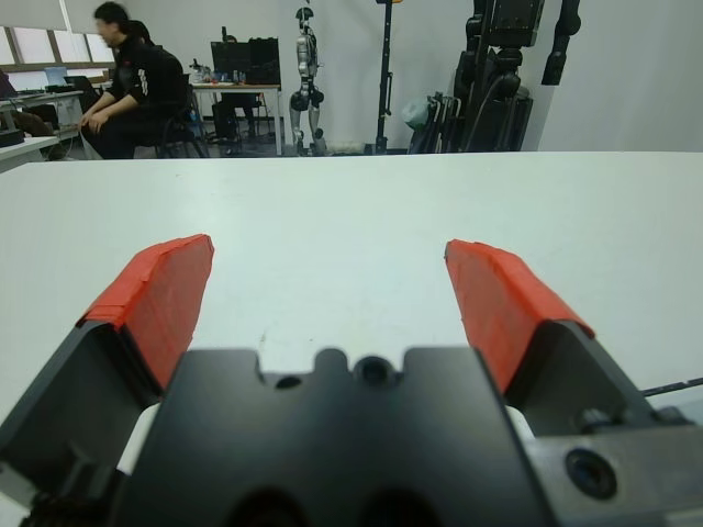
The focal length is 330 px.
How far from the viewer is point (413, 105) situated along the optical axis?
295.2 centimetres

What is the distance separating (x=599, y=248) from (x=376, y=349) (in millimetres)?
264

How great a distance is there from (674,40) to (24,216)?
3.430m

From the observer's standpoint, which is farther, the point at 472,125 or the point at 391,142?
the point at 391,142

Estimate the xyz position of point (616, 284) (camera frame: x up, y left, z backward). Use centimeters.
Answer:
(-0.7, -22.3, -25.5)

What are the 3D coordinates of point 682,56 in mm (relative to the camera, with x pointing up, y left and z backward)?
(1467, -2349, -2045)

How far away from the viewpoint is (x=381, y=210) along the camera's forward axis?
15.32 inches

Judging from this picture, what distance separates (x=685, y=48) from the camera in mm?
2020

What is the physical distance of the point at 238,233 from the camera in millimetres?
327

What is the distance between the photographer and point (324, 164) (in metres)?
0.592

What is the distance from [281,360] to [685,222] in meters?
0.481

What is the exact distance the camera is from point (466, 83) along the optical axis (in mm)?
2182

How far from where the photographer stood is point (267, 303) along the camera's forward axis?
22.7 centimetres

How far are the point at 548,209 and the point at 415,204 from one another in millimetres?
156

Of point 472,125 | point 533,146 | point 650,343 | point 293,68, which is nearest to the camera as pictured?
point 650,343

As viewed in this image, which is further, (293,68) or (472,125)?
(293,68)

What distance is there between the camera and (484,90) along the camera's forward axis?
6.132ft

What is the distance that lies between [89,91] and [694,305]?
345.9 centimetres

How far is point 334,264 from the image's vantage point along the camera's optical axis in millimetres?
276

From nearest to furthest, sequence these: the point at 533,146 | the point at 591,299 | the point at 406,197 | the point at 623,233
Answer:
1. the point at 591,299
2. the point at 623,233
3. the point at 406,197
4. the point at 533,146

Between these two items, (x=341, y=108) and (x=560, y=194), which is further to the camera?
(x=341, y=108)

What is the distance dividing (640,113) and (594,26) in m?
0.686

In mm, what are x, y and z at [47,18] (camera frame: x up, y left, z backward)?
(2627, 2874, -3200)
